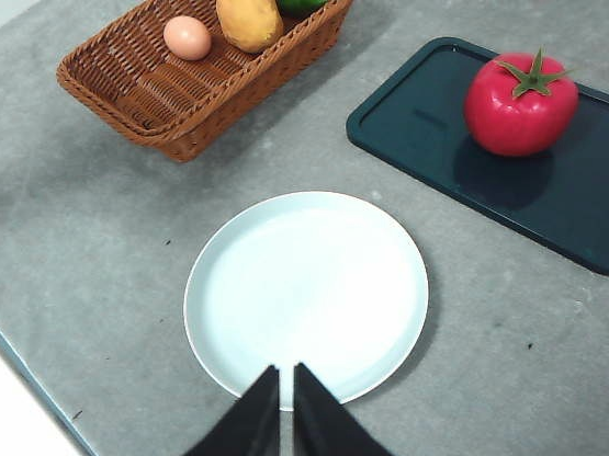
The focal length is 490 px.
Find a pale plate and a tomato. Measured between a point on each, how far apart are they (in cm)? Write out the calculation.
Pale plate: at (313, 278), depth ~ 39.3 cm
Tomato: at (520, 104), depth ~ 36.7 cm
Difference across the image ~ 19.9 cm
Depth difference = 39.3 - 36.7 = 2.6 cm
Distance = sqrt(difference across the image**2 + depth difference**2) = sqrt(19.9**2 + 2.6**2) = 20.1 cm
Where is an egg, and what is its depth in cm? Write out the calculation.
Location: (185, 35)
Edges: (164, 37), (210, 37)
Size in the image = 210 - 164 = 46 px
Actual size ~ 4.9 cm
Distance = focal length * actual size / size in the image = 490 * 4.9 / 46 = 52.2 cm
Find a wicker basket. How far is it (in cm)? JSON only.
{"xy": [171, 104], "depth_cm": 52.7}
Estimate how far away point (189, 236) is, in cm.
44.3
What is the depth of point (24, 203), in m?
0.50
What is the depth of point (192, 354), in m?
0.38
